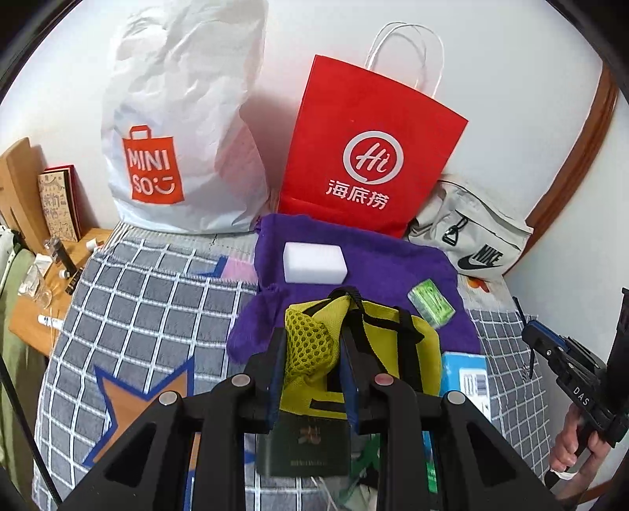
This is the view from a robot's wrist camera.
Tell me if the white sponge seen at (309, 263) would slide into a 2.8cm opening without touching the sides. No.
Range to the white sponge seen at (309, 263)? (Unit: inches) Around 12.2in.
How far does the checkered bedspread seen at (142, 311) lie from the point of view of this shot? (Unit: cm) Around 24.0cm.
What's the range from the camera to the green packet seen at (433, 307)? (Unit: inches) Around 13.2in.
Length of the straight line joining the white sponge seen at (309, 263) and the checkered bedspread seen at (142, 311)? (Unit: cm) Around 22.2cm.
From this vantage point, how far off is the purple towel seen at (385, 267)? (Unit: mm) Around 393mm.
